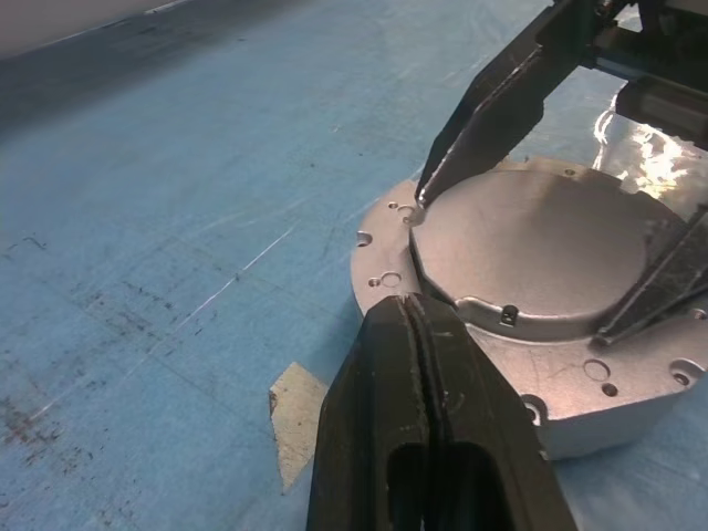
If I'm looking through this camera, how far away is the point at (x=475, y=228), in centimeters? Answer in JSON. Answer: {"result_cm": 11.8}
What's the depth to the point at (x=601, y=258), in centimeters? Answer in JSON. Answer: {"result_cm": 10.6}
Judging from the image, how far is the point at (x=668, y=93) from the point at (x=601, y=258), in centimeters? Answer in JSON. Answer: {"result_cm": 5.9}
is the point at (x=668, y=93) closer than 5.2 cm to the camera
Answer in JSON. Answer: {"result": false}
